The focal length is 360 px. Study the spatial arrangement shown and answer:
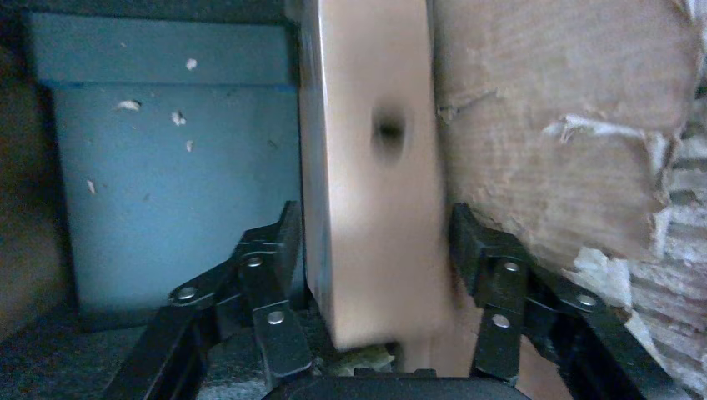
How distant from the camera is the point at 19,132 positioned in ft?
0.773

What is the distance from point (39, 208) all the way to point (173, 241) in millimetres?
88

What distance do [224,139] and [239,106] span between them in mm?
28

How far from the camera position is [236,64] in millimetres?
251

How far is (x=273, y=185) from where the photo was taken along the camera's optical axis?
289 millimetres

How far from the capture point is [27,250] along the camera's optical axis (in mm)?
247

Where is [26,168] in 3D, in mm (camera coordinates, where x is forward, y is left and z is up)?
(241, 220, 24)

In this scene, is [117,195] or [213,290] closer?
[213,290]

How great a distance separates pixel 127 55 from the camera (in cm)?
23.5

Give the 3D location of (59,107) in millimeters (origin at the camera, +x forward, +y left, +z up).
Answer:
(248, 204, 66)

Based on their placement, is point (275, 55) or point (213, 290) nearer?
point (213, 290)

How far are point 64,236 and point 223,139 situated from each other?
13.5 cm

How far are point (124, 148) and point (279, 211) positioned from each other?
0.120 metres

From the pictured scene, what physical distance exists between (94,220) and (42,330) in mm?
86

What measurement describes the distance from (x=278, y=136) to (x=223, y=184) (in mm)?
56

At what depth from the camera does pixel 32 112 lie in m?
0.240

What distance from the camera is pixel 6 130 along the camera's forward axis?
23.0 cm

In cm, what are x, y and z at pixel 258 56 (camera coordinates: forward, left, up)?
(25.4, 6.8, 10.4)

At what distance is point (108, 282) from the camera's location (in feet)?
0.898

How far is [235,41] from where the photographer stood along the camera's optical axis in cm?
24.8
